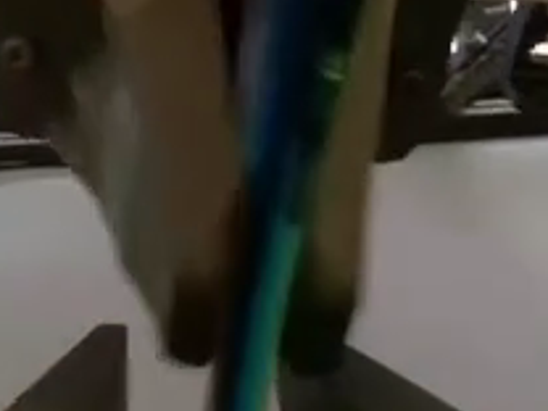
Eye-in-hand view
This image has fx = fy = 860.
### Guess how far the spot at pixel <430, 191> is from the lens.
The spot at pixel <430, 191> is at a depth of 49.2cm.

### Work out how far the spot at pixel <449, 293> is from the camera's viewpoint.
The spot at pixel <449, 293> is at a depth of 40.7cm.

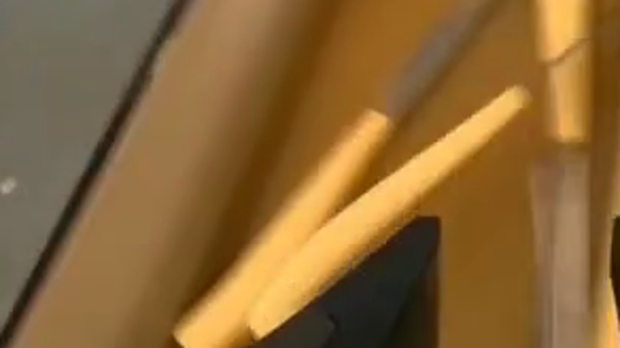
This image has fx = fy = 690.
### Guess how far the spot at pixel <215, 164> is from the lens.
The spot at pixel <215, 164> is at a depth of 26.7cm.

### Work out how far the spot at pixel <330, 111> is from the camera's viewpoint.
The spot at pixel <330, 111> is at a depth of 28.2cm.

